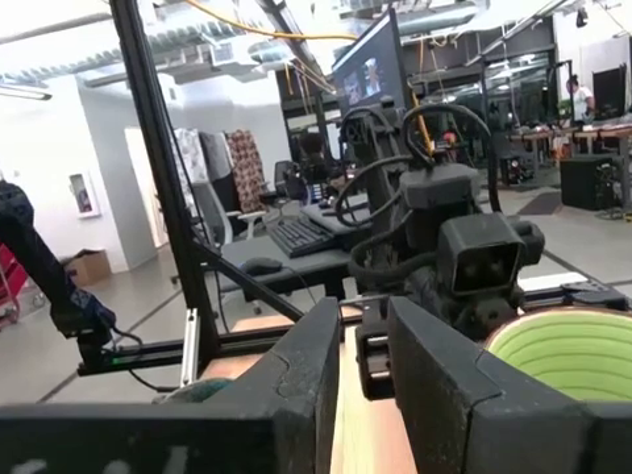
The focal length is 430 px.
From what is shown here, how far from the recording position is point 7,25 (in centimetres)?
430.1

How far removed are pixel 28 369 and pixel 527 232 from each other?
3.831 m

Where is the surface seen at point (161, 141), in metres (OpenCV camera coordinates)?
(-0.263, -0.162, 0.734)

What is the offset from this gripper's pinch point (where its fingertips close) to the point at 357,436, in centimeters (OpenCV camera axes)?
(4.0, 23.4, 42.8)

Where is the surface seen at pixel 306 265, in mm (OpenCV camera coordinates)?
(-25, 77, 1151)

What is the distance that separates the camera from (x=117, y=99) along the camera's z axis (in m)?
5.808

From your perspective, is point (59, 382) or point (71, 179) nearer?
point (59, 382)

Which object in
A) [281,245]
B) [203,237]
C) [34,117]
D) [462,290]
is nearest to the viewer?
[462,290]

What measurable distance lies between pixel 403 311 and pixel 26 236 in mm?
795

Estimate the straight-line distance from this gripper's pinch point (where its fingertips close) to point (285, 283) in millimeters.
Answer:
1019

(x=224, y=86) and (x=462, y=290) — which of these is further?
(x=224, y=86)

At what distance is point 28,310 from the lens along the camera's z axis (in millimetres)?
4657

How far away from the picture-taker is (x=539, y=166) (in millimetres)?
5956

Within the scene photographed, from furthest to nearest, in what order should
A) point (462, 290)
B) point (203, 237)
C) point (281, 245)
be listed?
point (281, 245) → point (203, 237) → point (462, 290)

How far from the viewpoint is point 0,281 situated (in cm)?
426.5

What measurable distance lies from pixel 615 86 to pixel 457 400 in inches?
238.92

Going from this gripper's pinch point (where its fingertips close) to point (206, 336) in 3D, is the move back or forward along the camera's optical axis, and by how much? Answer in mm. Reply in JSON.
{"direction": "forward", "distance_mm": 716}

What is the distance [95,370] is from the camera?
2.869 feet

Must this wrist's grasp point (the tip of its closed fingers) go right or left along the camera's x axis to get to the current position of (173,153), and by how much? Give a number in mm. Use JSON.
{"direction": "left", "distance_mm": 261}

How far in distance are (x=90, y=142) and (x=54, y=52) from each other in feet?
3.421

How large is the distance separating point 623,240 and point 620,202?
122.8 centimetres

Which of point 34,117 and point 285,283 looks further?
point 34,117

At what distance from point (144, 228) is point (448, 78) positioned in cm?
462.8

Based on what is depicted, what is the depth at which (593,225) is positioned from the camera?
4.142 m

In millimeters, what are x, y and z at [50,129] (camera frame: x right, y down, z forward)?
(-3197, -1294, 5212)

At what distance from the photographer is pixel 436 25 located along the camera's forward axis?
5.217 m

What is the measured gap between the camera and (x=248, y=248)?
4.782 feet
